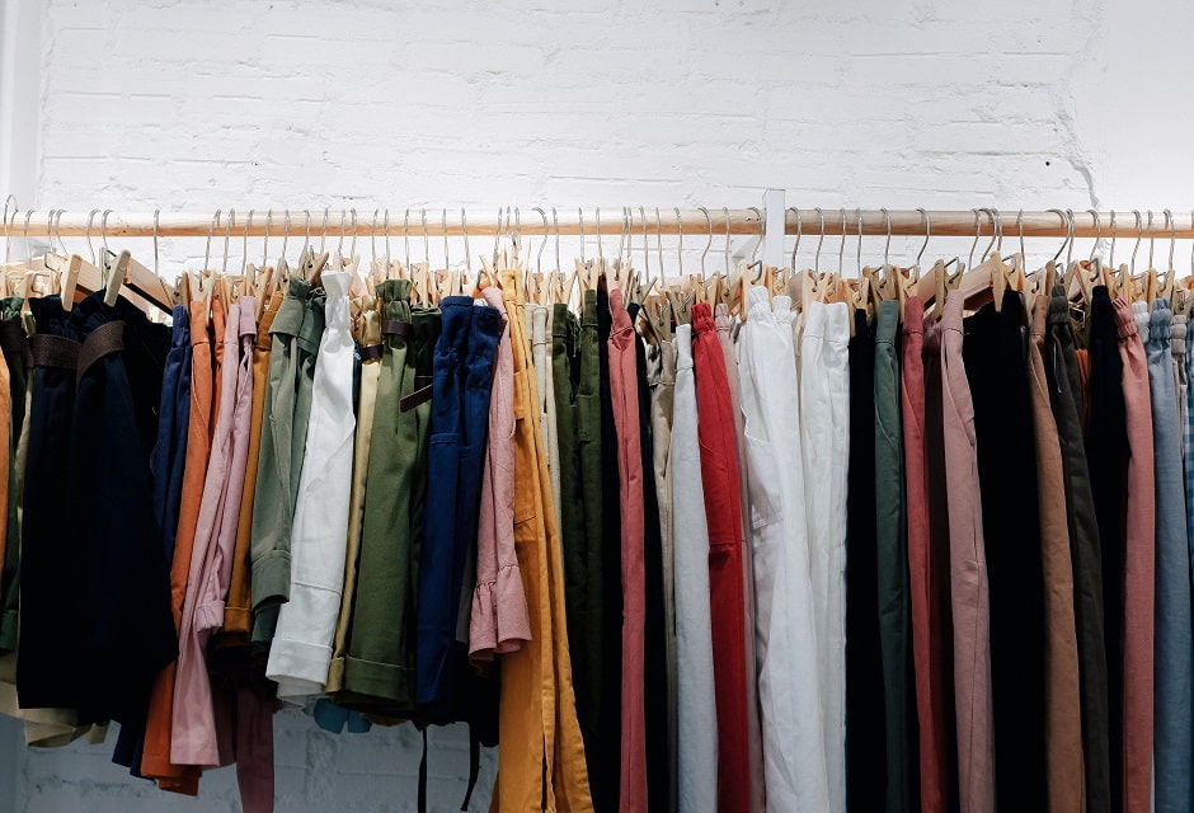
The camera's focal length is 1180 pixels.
By my estimate, the dark green trousers at [394, 512] are 4.6 feet from the camera.
From the lens, the waistband at [76, 349] is about 4.8 feet away.
Of the two, the hanger hook at [659, 240] and pixel [12, 92], the farther is pixel [12, 92].
The depth at the black trousers at [100, 525] is 4.5 feet.
Depth-wise, of pixel [704, 362] and pixel [953, 183], the nearer is pixel [704, 362].
The direct distance between the dark green trousers at [394, 512] and the waistband at [76, 349] works out to 1.5 feet.
